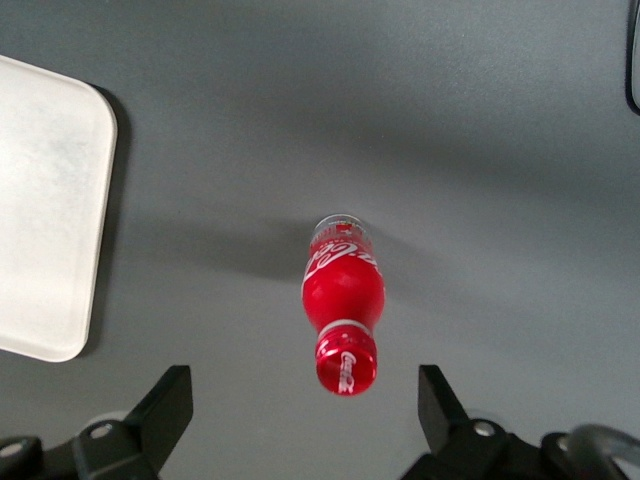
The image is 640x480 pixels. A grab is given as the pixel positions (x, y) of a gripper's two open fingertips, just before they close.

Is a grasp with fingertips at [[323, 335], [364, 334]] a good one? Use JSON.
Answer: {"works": false, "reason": "too_narrow"}

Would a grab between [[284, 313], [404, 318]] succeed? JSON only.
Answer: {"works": true}

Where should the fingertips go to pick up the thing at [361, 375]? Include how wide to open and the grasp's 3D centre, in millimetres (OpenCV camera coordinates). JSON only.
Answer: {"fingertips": [[294, 337], [393, 332]], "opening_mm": 49, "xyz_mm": [10, 47, 192]}

